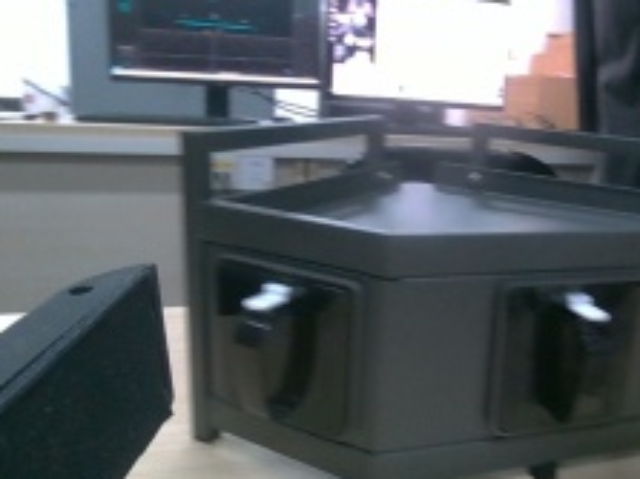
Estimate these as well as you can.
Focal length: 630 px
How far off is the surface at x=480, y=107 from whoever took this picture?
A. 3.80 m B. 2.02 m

B

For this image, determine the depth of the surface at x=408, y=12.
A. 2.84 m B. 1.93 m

B

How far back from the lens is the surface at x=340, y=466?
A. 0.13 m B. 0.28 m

B

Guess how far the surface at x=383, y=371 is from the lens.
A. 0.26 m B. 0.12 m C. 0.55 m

A

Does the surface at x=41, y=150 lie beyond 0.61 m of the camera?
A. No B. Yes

B

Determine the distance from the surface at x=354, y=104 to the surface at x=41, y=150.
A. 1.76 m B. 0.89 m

B

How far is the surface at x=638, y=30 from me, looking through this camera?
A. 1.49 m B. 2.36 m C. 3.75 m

A

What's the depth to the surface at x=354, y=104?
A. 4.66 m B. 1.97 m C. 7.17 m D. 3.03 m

B

